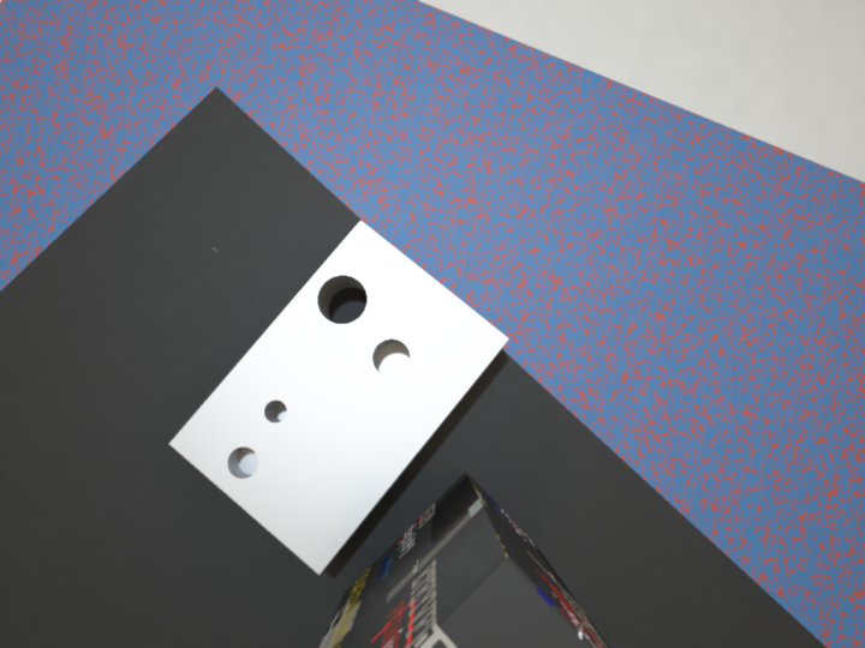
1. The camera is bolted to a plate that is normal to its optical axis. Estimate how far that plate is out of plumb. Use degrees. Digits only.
82
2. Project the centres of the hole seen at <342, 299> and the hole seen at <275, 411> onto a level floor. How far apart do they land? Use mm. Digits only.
61
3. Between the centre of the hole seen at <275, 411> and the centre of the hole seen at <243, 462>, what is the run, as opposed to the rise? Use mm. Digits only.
28
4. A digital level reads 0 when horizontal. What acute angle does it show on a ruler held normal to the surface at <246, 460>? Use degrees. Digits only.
90
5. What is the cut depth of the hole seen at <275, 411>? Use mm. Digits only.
20
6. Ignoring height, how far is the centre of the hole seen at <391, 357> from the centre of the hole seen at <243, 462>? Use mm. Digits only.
84
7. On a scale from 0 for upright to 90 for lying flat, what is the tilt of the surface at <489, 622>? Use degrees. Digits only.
90
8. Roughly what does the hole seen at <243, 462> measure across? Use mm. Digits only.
15
